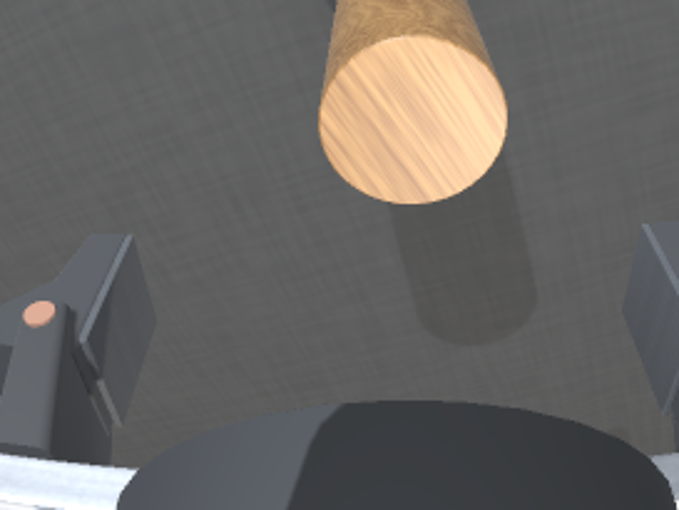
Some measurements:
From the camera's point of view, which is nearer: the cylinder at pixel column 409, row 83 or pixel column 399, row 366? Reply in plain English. Should be the cylinder at pixel column 409, row 83.
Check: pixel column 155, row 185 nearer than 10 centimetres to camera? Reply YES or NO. NO
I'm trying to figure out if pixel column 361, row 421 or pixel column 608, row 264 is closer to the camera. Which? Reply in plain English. Pixel column 361, row 421 is the nearer one.
